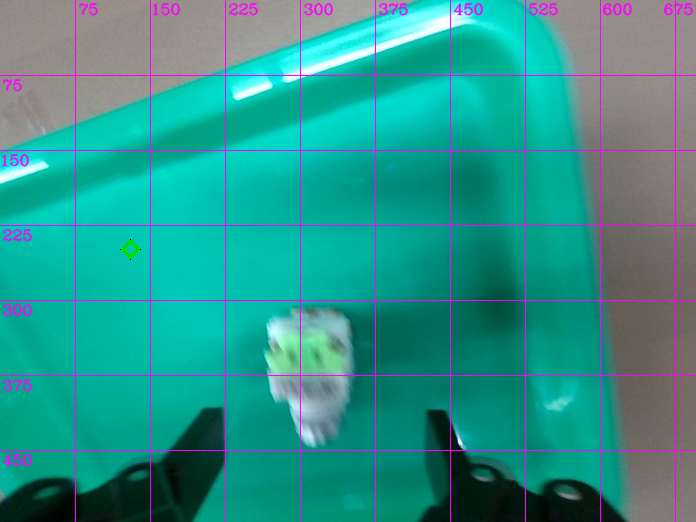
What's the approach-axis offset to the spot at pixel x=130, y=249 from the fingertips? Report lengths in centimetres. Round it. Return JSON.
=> {"value_cm": 5}
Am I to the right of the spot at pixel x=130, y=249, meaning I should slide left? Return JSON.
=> {"value": true}
